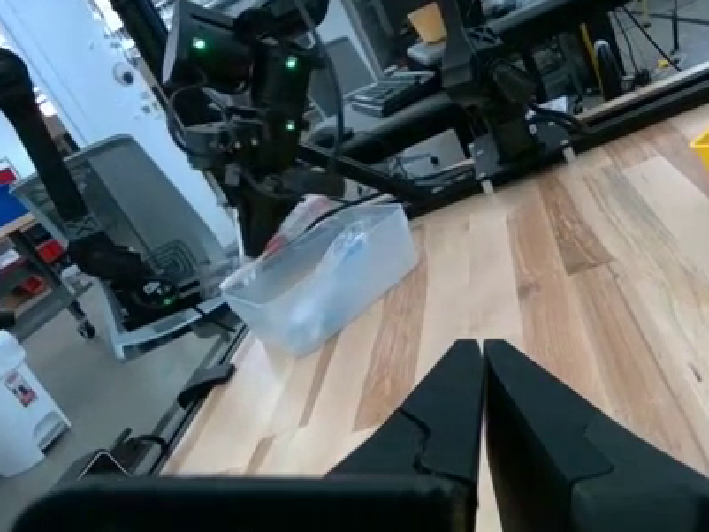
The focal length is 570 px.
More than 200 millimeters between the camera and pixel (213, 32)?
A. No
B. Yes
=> B
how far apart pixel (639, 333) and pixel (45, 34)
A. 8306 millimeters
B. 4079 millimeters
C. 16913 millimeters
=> B
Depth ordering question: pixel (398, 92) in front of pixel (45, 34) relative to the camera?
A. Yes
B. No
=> A
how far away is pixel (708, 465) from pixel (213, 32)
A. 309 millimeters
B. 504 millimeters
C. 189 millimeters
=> B
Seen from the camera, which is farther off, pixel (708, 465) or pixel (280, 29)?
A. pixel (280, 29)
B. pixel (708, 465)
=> A
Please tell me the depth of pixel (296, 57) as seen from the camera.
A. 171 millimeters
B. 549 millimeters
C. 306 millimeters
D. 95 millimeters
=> B
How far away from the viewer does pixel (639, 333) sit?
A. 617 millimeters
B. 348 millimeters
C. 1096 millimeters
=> B
